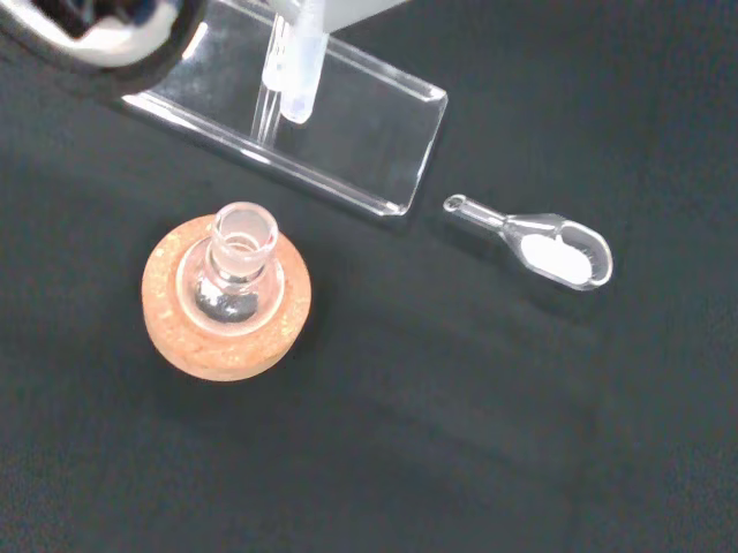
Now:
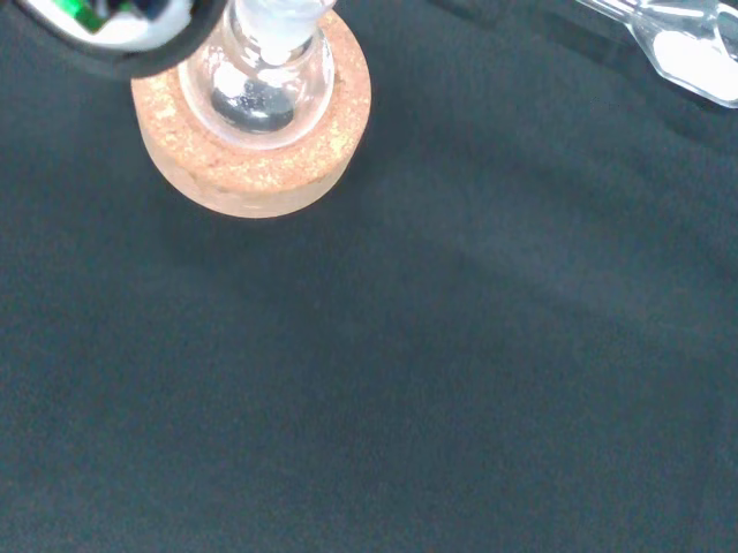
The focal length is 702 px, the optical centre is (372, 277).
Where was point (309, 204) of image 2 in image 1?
[266, 369]
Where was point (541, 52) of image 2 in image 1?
[439, 252]
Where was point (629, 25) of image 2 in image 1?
[501, 233]
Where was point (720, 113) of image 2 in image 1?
[572, 294]
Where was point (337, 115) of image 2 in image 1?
[286, 311]
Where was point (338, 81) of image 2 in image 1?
[287, 286]
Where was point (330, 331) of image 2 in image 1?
[280, 466]
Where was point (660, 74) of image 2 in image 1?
[526, 266]
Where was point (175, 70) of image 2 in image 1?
[173, 284]
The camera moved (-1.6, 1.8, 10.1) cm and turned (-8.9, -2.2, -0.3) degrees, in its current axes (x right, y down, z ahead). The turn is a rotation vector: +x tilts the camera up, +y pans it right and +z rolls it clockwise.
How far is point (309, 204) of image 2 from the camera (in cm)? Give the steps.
Same point in image 1: (266, 369)
Lens distortion: small
Corrected for the turn = (266, 369) rotated by (8.9, 2.2, 0.3) degrees = (294, 259)
Disparity in y = 259 - 204 = 55 px
Pixels from centre = 259 - 277 = -18 px
Depth = (focal length * move down - pixels from centre * move ahead) / disparity = (702 * 1.8 - (-18) * 10.1) / 55 = (1263.6 - (-181.8)) / 55 = 1445.4 / 55 = 26.3 cm
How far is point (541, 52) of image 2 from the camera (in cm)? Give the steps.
Same point in image 1: (439, 252)
Lens distortion: small
Corrected for the turn = (439, 252) rotated by (8.9, 2.2, 0.3) degrees = (468, 141)
Disparity in y = 141 - 52 = 89 px
Pixels from centre = 141 - 277 = -136 px
Depth = (focal length * move down - pixels from centre * move ahead) / disparity = (702 * 1.8 - (-136) * 10.1) / 89 = (1263.6 - (-1373.6)) / 89 = 2637.2 / 89 = 29.6 cm
